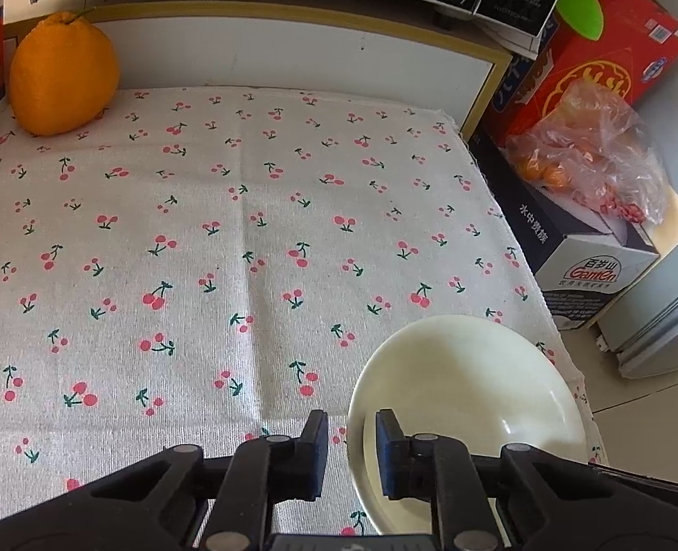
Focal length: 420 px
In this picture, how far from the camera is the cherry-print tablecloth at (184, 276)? 21.4 cm.
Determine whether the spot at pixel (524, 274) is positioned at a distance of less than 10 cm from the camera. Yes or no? No.
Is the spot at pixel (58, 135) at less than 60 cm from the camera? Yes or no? Yes.
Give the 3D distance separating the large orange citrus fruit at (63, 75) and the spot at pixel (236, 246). 18.4 cm.
